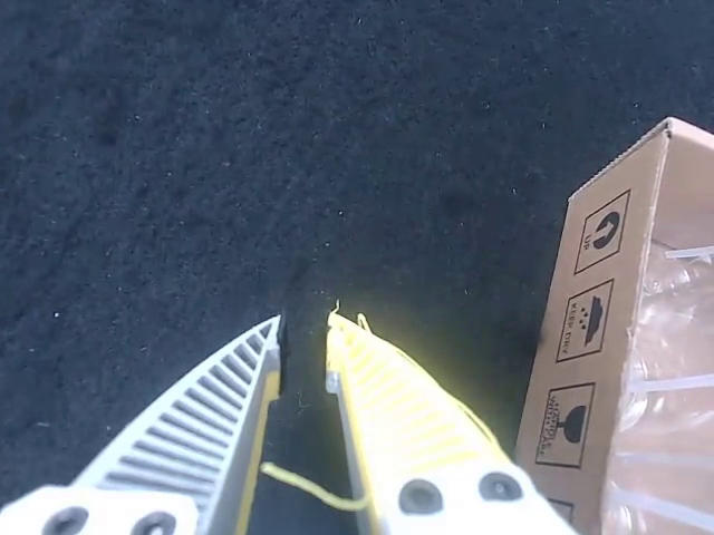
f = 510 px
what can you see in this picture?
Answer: a two-fingered gripper with some yellow string on it, and an open box with clear plastic things inside, on a dark surface.
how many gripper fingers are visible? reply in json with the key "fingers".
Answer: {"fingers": 2}
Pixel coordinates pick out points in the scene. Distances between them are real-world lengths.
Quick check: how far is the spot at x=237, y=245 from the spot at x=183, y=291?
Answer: 0.9 in
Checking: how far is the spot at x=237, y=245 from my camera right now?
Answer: 6.8 in
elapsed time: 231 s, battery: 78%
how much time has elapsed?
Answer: 231 s
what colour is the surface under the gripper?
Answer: very dark blue, almost black
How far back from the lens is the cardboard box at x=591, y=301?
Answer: 5.8 in
